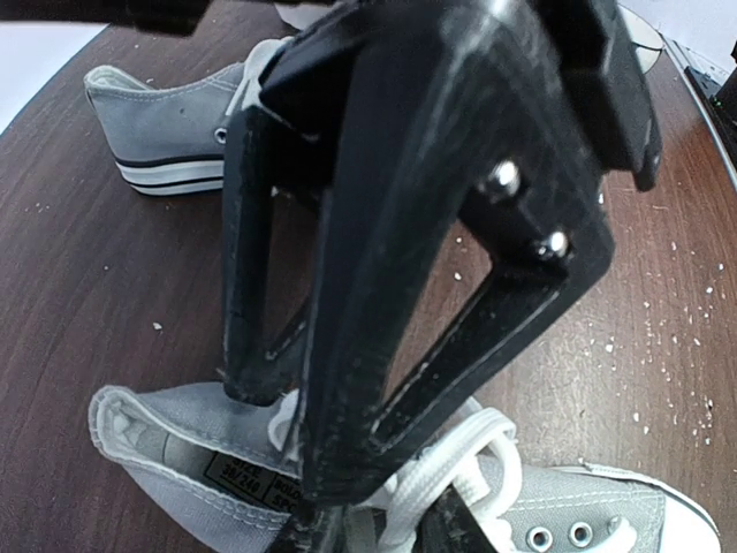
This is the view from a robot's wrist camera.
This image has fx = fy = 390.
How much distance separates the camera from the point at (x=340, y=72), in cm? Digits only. 6.4
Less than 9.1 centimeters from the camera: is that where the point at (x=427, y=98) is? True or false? true
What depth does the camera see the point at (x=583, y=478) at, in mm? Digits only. 117
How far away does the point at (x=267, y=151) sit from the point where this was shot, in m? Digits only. 0.093
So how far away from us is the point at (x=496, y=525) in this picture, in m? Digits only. 0.095
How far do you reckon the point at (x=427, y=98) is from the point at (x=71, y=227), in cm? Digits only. 24.9
